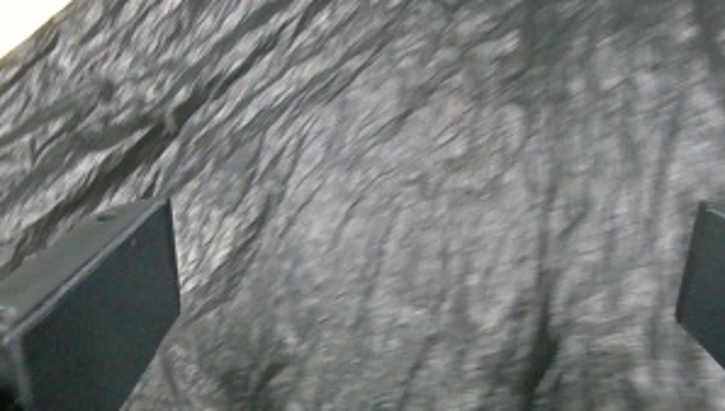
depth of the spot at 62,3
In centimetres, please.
roughly 17.3 centimetres

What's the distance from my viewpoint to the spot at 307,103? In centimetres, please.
roughly 16.3 centimetres

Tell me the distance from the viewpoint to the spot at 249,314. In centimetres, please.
roughly 14.6 centimetres

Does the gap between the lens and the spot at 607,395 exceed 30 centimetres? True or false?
false

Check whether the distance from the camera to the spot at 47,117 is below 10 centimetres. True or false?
false

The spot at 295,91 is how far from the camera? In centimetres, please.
roughly 16.4 centimetres

